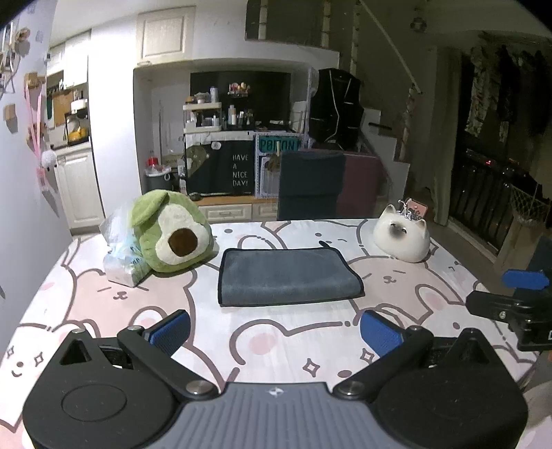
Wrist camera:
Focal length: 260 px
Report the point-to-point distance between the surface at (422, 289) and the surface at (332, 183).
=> About 1.00 meters.
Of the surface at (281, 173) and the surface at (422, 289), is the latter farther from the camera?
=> No.
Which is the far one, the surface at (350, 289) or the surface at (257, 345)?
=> The surface at (350, 289).
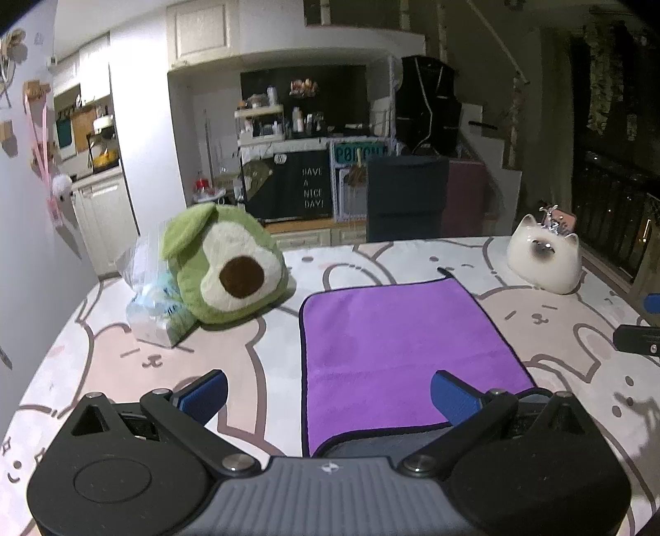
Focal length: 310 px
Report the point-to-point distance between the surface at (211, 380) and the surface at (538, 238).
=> About 0.60 meters.
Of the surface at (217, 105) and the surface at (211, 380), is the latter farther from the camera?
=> No.
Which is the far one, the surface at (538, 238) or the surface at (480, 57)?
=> The surface at (480, 57).
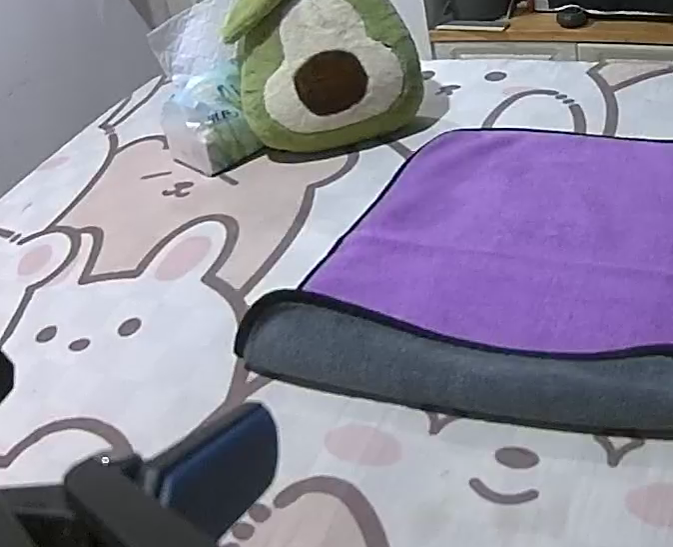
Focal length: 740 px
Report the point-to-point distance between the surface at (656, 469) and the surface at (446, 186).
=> About 0.32 meters.
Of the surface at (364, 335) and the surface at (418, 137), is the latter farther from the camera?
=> Yes.
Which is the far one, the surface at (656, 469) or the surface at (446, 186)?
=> The surface at (446, 186).
